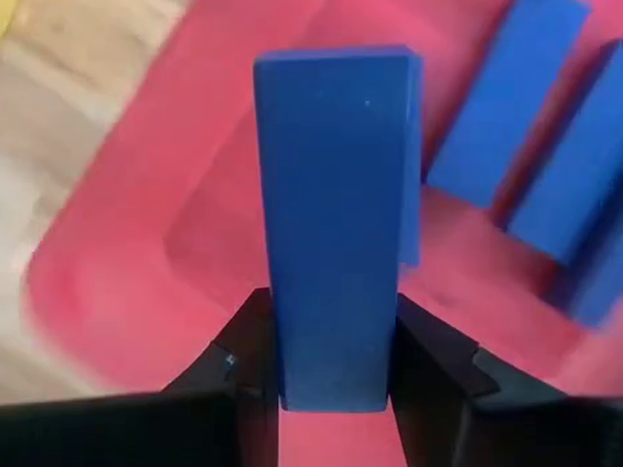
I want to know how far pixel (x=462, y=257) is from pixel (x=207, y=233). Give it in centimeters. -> 10.8 cm
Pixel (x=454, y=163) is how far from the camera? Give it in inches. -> 6.4 in
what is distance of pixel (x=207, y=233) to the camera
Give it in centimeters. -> 18.8 cm
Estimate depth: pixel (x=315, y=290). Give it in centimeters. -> 8.1 cm
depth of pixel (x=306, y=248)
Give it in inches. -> 3.1 in
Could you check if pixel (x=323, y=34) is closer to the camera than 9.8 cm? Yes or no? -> no
